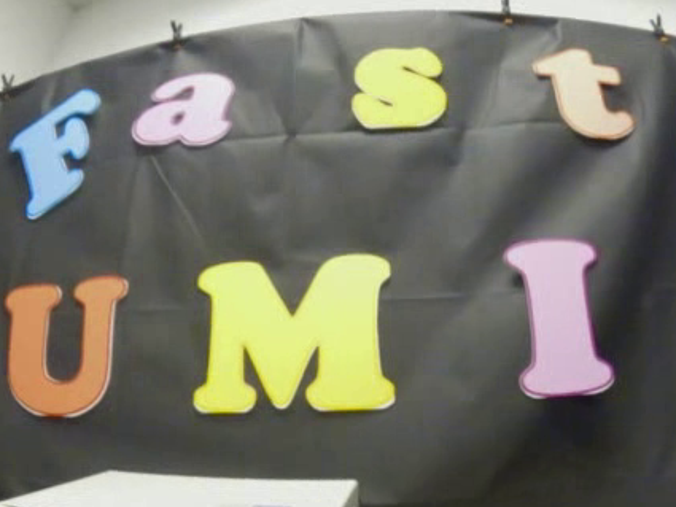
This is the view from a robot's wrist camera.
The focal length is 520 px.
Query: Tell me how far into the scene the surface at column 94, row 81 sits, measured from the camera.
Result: It's roughly 1.088 metres from the lens.
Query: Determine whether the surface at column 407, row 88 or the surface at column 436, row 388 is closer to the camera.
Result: Should be the surface at column 436, row 388.
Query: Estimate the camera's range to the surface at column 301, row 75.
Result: Roughly 1.021 metres.
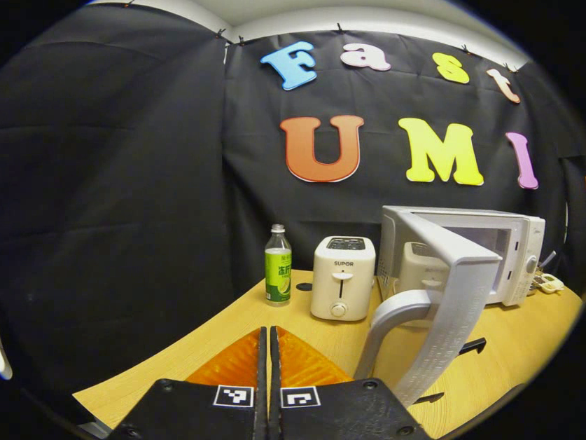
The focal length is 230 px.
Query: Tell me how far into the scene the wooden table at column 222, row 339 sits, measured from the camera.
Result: It's roughly 0.326 metres from the lens.
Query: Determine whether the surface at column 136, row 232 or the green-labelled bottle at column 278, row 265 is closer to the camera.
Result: Should be the green-labelled bottle at column 278, row 265.
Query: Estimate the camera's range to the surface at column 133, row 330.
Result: Roughly 0.512 metres.
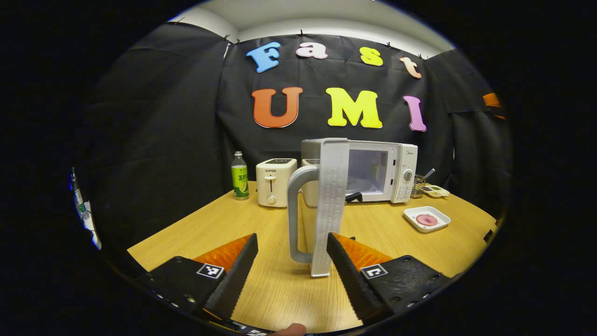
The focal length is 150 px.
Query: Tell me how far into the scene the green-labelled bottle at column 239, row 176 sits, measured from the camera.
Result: It's roughly 0.518 metres from the lens.
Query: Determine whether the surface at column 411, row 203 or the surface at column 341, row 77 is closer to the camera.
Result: Should be the surface at column 411, row 203.
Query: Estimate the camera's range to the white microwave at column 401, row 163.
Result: Roughly 0.392 metres.
